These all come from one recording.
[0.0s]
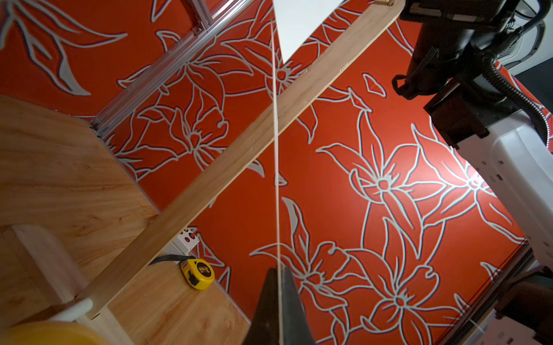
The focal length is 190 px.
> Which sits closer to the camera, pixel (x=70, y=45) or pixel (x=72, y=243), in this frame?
Pixel (x=72, y=243).
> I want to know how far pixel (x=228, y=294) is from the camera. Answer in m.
0.509 m.
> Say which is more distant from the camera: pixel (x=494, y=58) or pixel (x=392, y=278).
Pixel (x=392, y=278).
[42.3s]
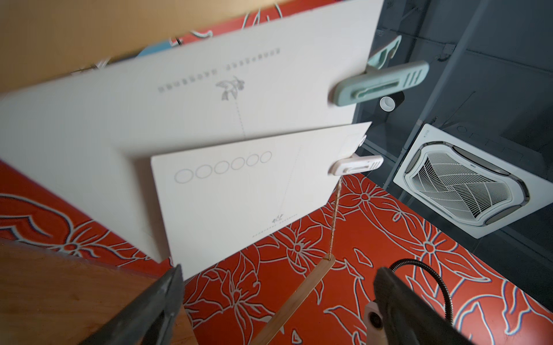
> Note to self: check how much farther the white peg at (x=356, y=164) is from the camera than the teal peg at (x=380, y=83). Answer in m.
0.059 m.
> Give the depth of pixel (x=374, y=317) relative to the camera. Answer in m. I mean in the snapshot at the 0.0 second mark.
0.503 m.
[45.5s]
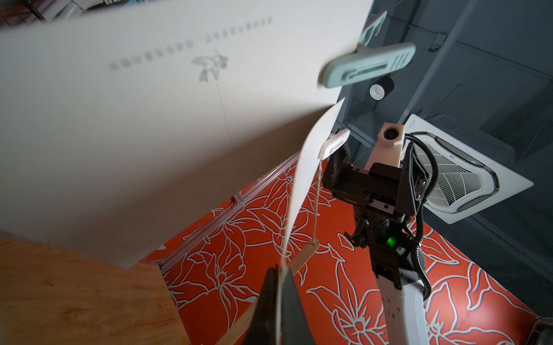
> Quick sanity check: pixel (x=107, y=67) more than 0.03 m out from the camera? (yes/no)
Yes.
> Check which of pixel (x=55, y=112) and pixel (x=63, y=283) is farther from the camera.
Pixel (x=63, y=283).
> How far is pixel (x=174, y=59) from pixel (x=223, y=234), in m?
0.906 m.
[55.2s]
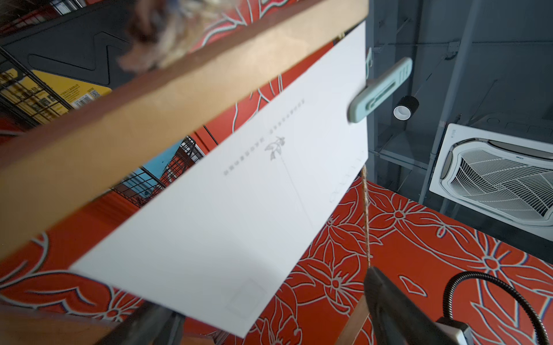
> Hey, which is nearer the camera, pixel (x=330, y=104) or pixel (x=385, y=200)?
Pixel (x=330, y=104).
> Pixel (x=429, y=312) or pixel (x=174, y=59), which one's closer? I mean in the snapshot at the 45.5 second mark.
Pixel (x=174, y=59).
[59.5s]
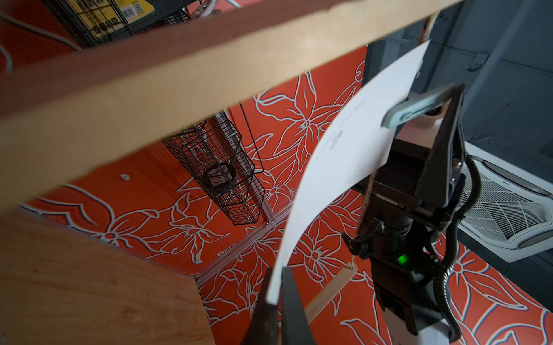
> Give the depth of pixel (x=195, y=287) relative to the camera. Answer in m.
0.742 m.
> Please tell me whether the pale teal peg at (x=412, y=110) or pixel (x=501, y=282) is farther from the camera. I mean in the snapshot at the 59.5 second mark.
Pixel (x=501, y=282).
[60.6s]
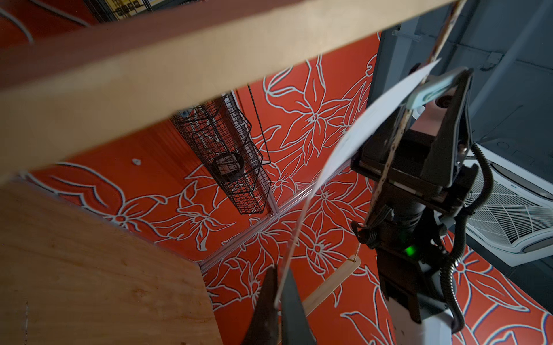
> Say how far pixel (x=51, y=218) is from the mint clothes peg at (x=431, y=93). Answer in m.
0.560 m.
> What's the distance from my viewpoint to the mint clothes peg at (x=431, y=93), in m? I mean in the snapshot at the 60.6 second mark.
0.129 m.
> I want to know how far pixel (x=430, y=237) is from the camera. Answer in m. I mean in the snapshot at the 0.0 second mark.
0.517 m.
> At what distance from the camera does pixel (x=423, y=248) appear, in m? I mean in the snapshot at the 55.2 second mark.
0.744 m.
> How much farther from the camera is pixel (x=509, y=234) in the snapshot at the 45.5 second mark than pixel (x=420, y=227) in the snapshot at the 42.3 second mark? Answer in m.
1.277 m.
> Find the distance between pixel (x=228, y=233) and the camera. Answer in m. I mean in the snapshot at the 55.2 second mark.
0.084 m.
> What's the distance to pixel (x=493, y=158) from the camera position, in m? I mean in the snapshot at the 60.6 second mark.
1.552 m.
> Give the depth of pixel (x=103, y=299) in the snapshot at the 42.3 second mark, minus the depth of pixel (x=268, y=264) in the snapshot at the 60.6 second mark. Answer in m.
-0.407 m.
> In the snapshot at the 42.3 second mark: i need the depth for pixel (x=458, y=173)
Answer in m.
1.768 m.
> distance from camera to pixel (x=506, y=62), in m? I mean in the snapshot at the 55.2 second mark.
1.733 m.
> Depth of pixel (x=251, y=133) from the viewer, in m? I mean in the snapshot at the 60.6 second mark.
0.583 m.
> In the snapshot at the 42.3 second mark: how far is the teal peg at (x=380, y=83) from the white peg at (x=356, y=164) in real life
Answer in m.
0.072 m.
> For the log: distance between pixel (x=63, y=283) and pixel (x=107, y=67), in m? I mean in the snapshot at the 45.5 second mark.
0.582 m.
